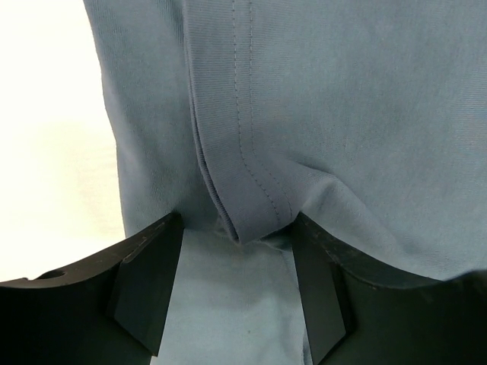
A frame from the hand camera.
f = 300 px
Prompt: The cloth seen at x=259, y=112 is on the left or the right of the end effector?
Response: Right

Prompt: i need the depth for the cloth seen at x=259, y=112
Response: Approx. 4.8 in

